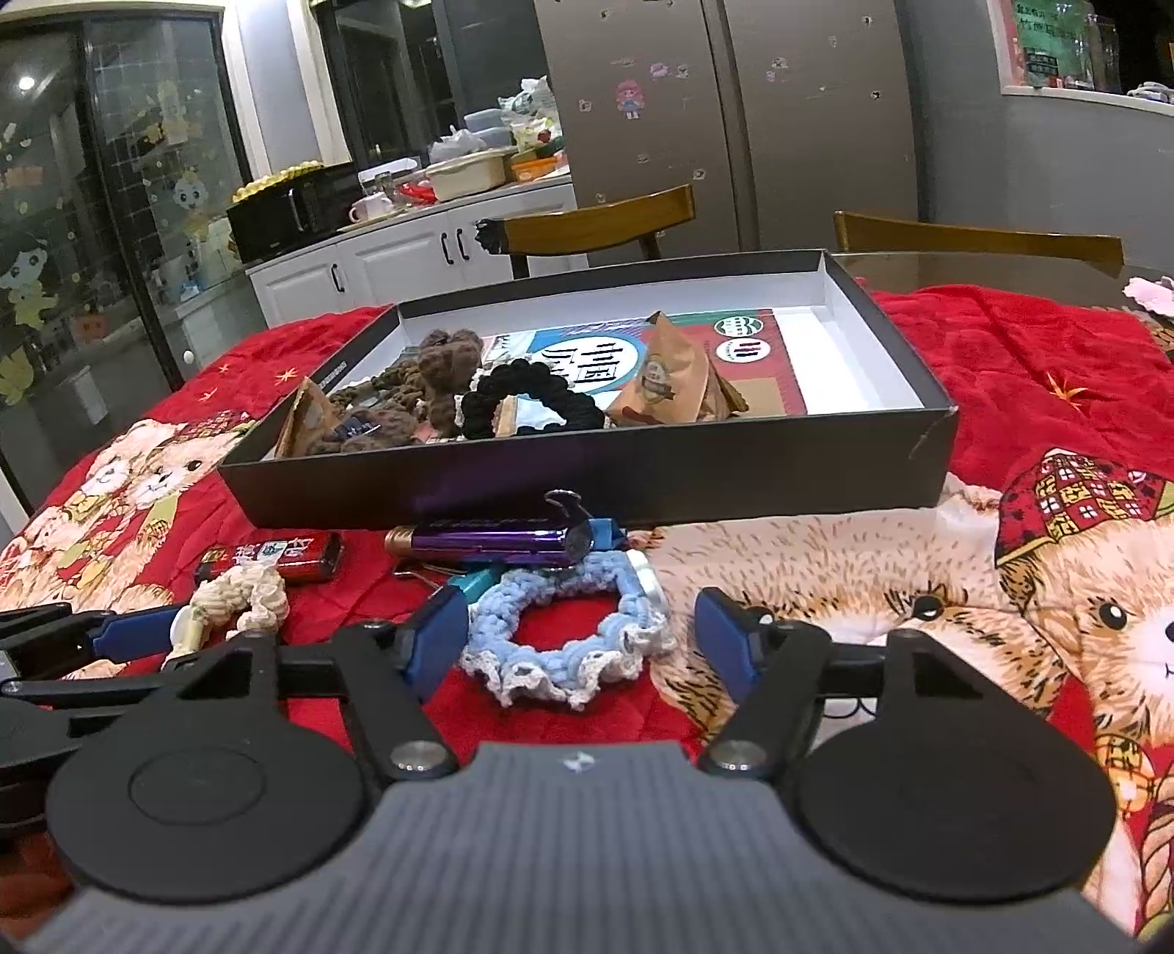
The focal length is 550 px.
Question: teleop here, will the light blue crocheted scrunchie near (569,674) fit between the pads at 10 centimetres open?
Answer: yes

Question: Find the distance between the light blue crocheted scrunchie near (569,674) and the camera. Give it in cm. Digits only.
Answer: 14.4

